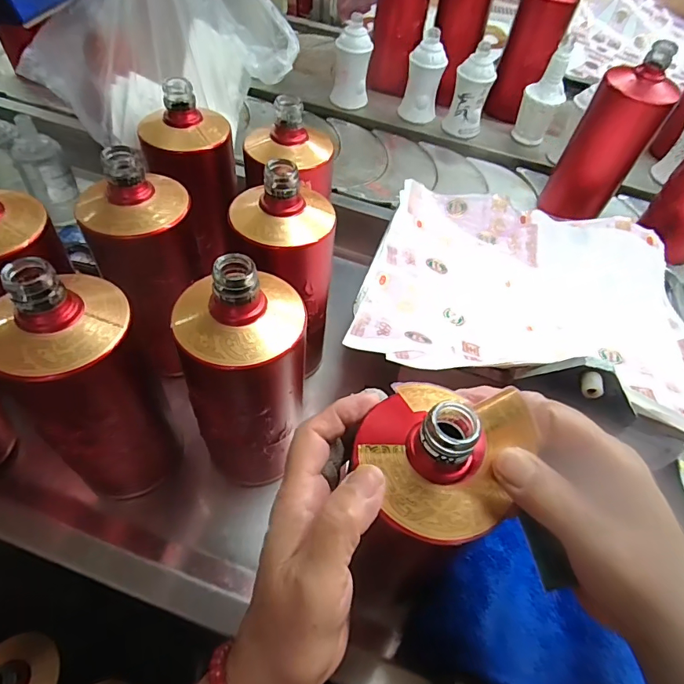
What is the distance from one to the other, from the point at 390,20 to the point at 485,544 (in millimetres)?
765

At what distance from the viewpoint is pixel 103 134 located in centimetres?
42.9

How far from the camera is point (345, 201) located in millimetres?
604

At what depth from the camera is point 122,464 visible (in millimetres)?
347

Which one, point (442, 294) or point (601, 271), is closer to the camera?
point (442, 294)

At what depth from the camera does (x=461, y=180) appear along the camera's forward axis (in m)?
0.68

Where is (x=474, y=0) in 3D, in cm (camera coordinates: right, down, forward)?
(20.3, -52.5, 70.2)

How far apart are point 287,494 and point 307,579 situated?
0.04m

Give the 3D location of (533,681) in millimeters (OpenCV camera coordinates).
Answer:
(123, 219, 288)

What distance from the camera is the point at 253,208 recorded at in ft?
1.13

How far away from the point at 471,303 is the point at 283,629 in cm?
37.8

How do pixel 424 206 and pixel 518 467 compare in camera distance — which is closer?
pixel 518 467

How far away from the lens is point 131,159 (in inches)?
12.67

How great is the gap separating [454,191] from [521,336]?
284 mm

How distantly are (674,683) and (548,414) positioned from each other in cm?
13.9

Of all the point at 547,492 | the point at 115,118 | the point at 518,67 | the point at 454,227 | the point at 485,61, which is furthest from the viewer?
the point at 518,67

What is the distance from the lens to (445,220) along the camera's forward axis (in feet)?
1.80

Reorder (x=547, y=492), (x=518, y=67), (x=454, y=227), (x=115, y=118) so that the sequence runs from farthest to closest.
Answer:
(x=518, y=67) > (x=454, y=227) > (x=115, y=118) > (x=547, y=492)

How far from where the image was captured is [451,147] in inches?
28.55

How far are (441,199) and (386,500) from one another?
449 mm

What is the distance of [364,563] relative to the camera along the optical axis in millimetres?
374

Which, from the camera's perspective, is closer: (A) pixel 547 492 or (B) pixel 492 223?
(A) pixel 547 492

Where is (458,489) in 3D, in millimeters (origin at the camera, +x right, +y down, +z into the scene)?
(56, 71, 215)
